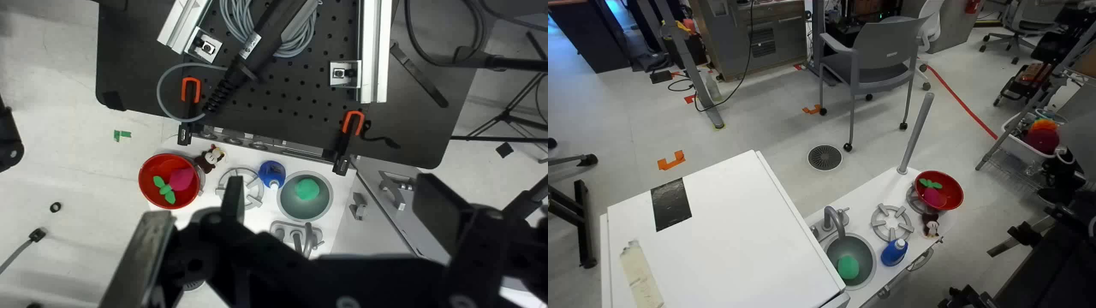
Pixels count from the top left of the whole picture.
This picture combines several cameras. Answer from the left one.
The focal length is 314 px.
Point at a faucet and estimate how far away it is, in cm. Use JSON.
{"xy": [308, 238], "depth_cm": 93.6}
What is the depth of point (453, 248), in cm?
13.1
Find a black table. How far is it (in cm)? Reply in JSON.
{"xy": [277, 103], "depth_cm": 51.0}
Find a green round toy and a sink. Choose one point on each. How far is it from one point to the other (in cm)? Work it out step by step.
Green round toy: at (308, 189), depth ≈ 92.2 cm
Sink: at (306, 213), depth ≈ 94.0 cm
Difference in the image plane ≈ 7.5 cm
Depth difference = 94.0 - 92.2 = 1.8 cm
Straight-line distance = √(difference in the image plane² + depth difference²) = √(7.5² + 1.8²) = 7.7 cm
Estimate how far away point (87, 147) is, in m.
1.346
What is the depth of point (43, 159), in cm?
136.0
